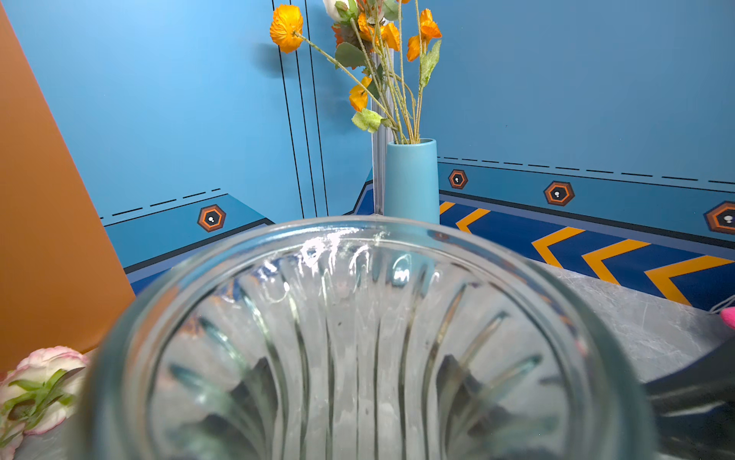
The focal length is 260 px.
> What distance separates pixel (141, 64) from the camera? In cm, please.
Along the camera's viewing axis, pixel (141, 64) is 35.2 centimeters out.
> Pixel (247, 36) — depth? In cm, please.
Pixel (247, 36) is at a depth of 43.9 centimeters.
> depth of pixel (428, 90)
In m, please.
Pixel (428, 90) is at a depth of 0.606 meters.
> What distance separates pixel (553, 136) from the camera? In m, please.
The z-distance from the camera to pixel (553, 136) is 0.469 meters.
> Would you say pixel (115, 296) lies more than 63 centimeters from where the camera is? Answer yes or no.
No
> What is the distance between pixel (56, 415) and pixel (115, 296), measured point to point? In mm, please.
Taking depth into account, pixel (56, 415) and pixel (115, 296) are 149 millimeters apart.
